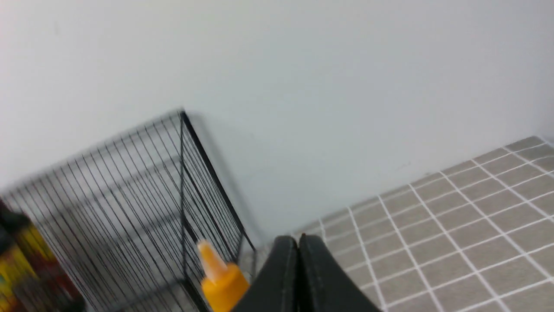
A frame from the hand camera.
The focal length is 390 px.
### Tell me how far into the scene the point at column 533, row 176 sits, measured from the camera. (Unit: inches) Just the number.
19.6

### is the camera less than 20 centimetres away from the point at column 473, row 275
no

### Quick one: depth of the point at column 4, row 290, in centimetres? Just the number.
46.3

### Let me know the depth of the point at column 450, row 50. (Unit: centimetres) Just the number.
53.8

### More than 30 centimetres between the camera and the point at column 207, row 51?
yes

